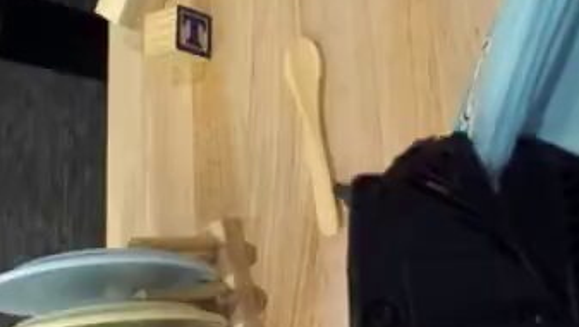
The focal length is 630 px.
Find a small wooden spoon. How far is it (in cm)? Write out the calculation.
Position in the image: (303, 54)
Edge pixels: (299, 39), (321, 232)
Apparent size = sqrt((321 - 299)^2 + (232 - 39)^2) = 194 px
Actual size ≈ 10.8 cm
Distance = focal length * actual size / apparent size = 630 * 10.8 / 194 = 35.1 cm
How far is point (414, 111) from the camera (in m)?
0.31
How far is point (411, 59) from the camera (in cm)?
31.7
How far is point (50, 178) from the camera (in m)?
1.98
